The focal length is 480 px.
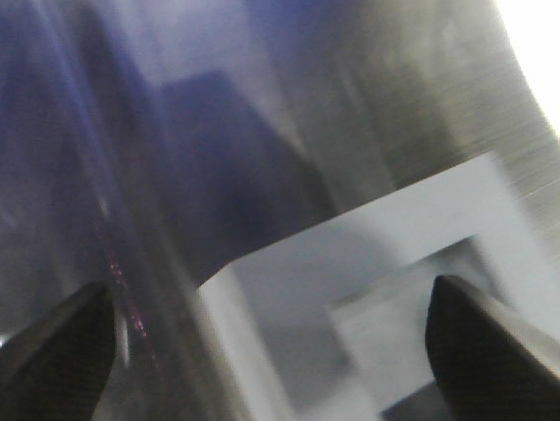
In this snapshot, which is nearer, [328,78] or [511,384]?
[511,384]

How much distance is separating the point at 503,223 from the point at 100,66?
176mm

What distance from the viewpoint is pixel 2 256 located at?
0.627 feet

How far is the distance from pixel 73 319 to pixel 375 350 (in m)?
0.09

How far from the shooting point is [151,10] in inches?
8.90

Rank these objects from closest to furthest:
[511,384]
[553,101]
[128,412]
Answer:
[511,384] < [128,412] < [553,101]

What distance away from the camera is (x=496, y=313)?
0.10 meters

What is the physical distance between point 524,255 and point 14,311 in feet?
0.60

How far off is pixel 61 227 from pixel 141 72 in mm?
77

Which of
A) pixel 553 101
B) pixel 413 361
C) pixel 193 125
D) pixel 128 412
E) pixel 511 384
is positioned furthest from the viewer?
pixel 553 101

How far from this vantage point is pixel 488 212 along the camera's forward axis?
155 mm

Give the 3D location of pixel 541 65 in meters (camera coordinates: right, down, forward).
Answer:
(0.134, -0.074, 0.249)

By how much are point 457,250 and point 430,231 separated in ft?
0.04

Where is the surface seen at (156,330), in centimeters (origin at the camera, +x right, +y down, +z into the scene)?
(-4.9, 4.8, 19.6)

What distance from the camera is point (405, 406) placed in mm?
138

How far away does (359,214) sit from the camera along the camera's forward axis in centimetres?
14.7

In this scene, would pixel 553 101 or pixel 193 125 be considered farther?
pixel 553 101

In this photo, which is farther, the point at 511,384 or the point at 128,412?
the point at 128,412

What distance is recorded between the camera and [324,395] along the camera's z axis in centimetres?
13.0

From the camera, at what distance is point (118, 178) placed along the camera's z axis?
0.21 meters

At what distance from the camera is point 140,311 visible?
19.7 centimetres

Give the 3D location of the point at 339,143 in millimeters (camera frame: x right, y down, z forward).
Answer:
(29, -32, 233)

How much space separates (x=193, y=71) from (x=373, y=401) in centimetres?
16.1
